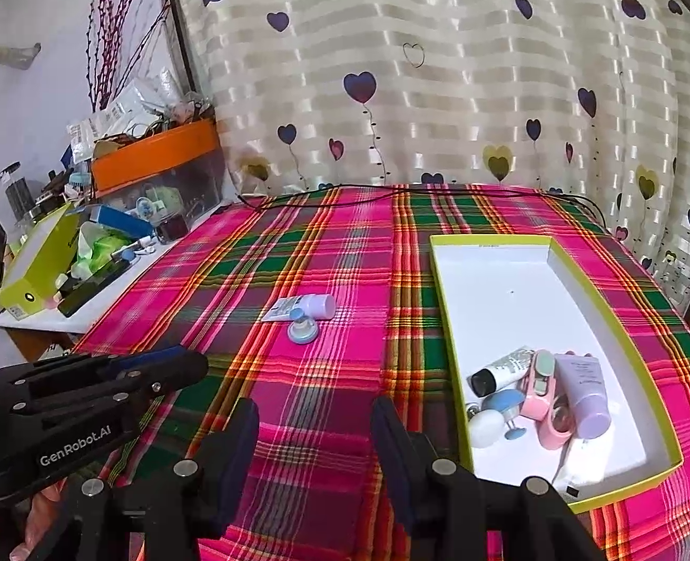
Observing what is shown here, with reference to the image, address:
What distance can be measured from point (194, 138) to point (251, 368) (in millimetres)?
543

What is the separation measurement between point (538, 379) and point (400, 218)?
13.64 inches

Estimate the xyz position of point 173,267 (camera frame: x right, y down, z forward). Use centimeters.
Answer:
(-26.9, -2.7, 46.0)

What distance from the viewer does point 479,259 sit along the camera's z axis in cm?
33.9

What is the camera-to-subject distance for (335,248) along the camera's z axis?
0.42 metres

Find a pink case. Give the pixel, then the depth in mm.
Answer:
[545,401], 164 mm

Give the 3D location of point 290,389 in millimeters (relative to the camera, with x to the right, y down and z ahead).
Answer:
(-41, 82, 231)

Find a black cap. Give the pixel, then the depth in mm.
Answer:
(482, 381), 195 mm

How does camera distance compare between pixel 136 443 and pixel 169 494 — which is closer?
pixel 169 494

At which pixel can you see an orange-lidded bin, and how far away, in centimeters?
[158, 153], 52.1 centimeters

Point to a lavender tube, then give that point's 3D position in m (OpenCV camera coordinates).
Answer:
[585,390], at (0.144, 0.058, 0.144)

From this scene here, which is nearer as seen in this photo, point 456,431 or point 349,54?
point 456,431

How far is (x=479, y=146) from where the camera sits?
574mm

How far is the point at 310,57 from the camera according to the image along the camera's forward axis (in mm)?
547

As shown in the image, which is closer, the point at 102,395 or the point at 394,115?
the point at 102,395

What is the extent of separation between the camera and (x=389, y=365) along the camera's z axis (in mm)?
240

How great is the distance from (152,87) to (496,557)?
92.7 cm

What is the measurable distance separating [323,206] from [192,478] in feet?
1.75

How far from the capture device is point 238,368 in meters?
0.26

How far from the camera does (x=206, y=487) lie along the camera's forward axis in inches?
2.49

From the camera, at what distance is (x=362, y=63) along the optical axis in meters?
0.52
